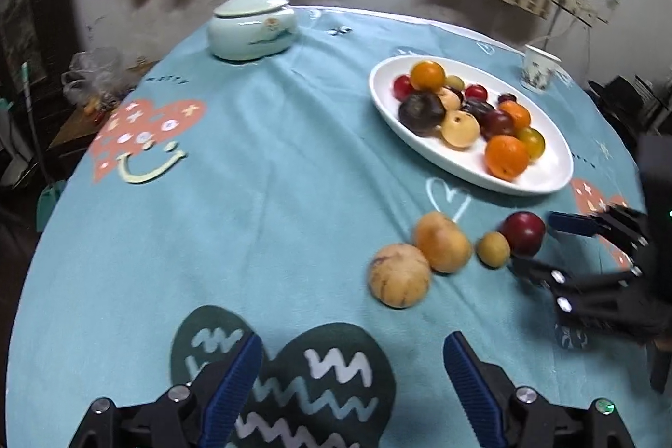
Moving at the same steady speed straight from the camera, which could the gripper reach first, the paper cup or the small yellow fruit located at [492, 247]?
the small yellow fruit

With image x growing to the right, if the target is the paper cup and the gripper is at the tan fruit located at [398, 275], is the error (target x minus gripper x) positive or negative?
positive

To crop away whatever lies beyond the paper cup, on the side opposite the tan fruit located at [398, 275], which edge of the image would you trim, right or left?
right

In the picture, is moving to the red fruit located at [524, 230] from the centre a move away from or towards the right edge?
towards

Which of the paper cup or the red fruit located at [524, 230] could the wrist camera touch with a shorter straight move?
the red fruit

